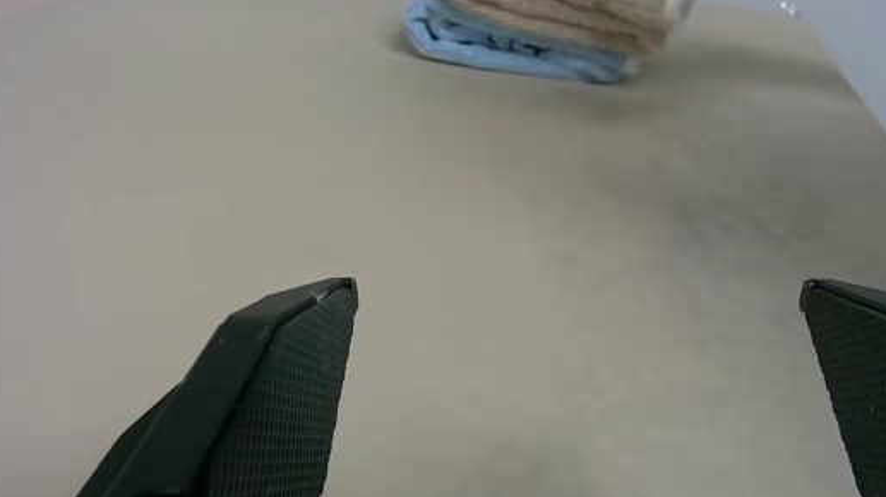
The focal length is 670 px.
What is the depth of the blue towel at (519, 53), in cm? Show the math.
True span: about 14.4 cm
Endpoints: (406, 15), (607, 83)
Span in pixels = sqrt((607 - 406)^2 + (83 - 15)^2) = 212 px
Depth = focal length * true span / span in pixels = 670 * 14.4 / 212 = 45.5 cm
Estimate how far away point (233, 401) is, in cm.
6.5
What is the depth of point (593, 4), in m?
0.425
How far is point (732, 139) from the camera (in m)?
0.395
